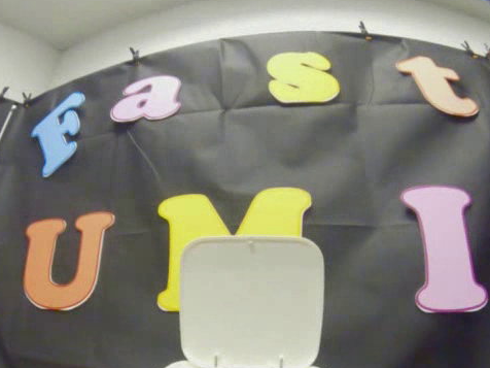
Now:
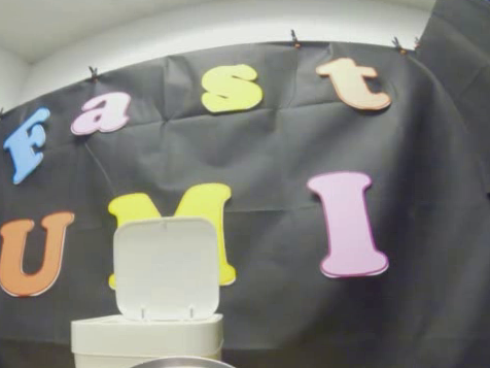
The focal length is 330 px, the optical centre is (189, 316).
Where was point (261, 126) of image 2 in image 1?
[341, 123]
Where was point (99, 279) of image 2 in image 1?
[146, 296]
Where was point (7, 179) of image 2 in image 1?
[35, 172]
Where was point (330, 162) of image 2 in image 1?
[423, 173]
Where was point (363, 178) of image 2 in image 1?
[462, 196]
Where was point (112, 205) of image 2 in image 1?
[163, 207]
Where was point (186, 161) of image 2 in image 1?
[254, 158]
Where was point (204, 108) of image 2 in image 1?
[272, 98]
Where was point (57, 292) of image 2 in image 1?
[93, 307]
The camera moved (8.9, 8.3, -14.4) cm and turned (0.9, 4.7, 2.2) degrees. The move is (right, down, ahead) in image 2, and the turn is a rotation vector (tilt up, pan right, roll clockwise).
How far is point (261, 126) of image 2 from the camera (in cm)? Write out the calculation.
Match in image 1: (341, 123)
Lens distortion: too large to triangulate
Estimated depth ≈ 77.5 cm
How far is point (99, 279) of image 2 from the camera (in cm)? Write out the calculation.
Match in image 1: (146, 296)
Lens distortion: too large to triangulate
Estimated depth ≈ 91.2 cm
